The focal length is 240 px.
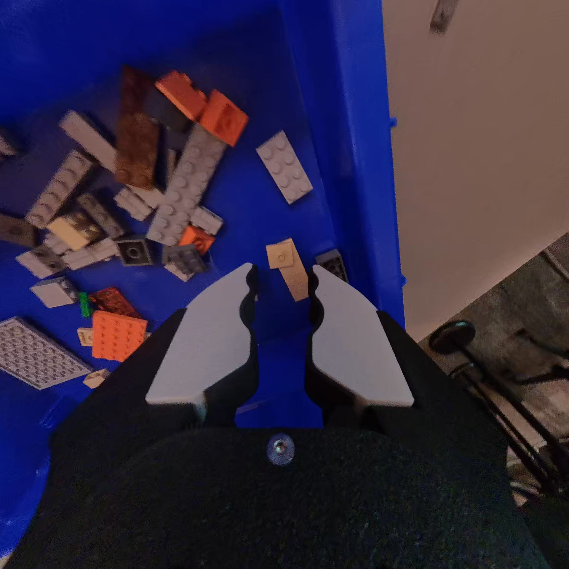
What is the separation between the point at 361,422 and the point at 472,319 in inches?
62.13

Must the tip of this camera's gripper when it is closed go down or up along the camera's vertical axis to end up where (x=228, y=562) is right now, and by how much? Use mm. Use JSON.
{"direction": "down", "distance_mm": 51}

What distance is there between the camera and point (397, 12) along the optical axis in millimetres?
108

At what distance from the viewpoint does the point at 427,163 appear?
0.144m

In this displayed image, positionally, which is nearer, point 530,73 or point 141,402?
point 141,402

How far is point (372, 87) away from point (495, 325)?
1.722 metres

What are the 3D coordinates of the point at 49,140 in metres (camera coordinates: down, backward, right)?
(-0.070, -0.115, -0.114)

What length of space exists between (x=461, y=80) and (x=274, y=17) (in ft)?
0.324

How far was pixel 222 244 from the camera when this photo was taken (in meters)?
0.153

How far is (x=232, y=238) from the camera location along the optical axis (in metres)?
0.152

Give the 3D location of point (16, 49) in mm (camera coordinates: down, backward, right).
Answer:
(-74, -75, -84)

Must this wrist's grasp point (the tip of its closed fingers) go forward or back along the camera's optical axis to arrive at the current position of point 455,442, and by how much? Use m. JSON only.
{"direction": "back", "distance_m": 0.089}

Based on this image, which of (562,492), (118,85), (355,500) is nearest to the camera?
(355,500)

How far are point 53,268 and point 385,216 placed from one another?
18.3 centimetres

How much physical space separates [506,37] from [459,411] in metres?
0.174

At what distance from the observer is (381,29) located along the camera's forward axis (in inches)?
2.90

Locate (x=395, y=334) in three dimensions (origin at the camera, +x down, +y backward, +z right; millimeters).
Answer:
(17, -83, 39)

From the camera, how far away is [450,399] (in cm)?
6.3

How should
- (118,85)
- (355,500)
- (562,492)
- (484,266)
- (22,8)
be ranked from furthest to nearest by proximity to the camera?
(562,492), (484,266), (118,85), (22,8), (355,500)

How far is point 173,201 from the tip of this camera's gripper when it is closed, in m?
0.069

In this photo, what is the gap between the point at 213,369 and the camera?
0.227 ft

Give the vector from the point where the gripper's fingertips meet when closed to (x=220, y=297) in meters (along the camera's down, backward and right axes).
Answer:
(0.014, 0.045, -0.025)

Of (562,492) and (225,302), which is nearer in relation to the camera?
(225,302)

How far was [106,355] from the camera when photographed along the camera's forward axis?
181 millimetres

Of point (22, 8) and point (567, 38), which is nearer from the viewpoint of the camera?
point (22, 8)

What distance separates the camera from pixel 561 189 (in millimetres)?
161

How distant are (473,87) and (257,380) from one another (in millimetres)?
180
